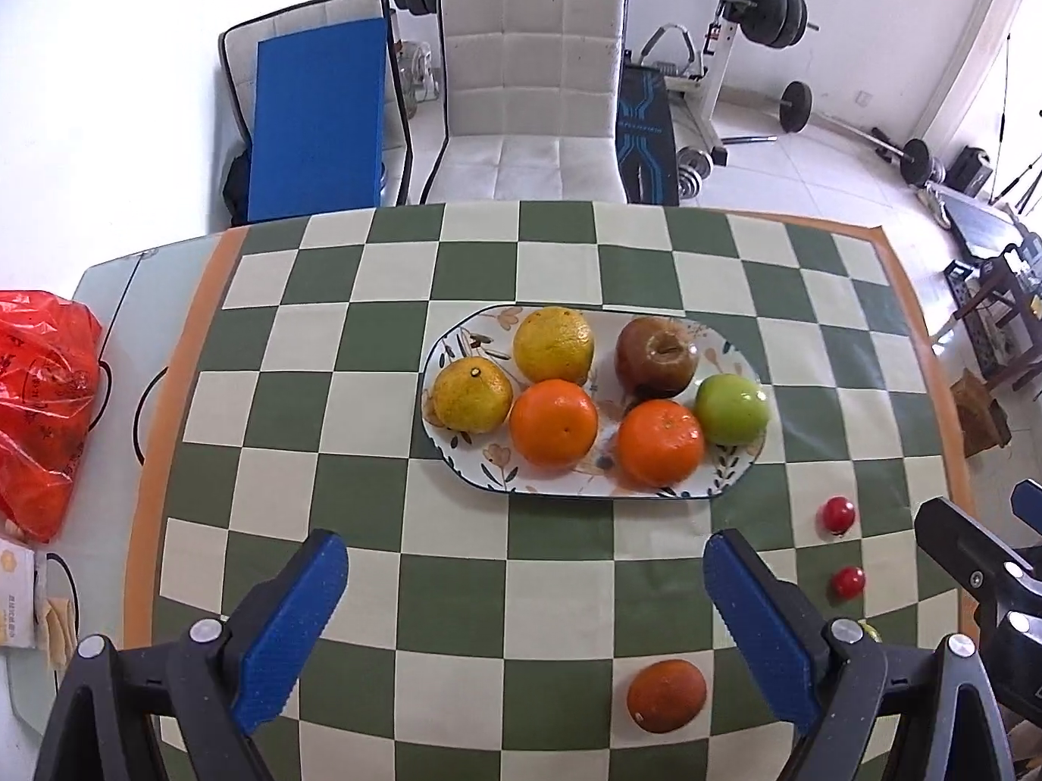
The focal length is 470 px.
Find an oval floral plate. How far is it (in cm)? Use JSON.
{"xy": [735, 472], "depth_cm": 32.6}
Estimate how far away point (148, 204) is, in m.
0.594
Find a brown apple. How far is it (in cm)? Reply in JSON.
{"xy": [654, 354], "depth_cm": 32.5}
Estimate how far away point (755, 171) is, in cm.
159.1
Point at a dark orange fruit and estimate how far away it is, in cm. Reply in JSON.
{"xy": [666, 695], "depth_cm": 24.2}
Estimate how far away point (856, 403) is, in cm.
37.8
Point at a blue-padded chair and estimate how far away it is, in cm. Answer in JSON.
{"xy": [318, 121], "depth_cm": 74.7}
